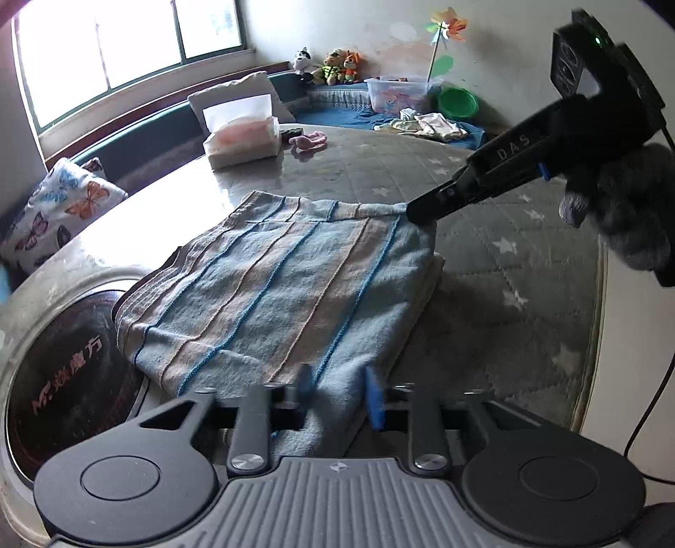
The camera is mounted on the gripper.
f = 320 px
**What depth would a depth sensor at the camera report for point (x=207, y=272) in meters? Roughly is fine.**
Looks like 0.23 metres.

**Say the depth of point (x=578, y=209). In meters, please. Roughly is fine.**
Depth: 0.14 metres.

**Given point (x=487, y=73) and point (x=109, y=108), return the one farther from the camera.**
It would be point (x=109, y=108).

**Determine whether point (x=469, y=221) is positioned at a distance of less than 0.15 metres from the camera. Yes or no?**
no

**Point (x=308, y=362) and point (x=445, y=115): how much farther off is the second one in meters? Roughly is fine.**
1.35 metres, approximately.

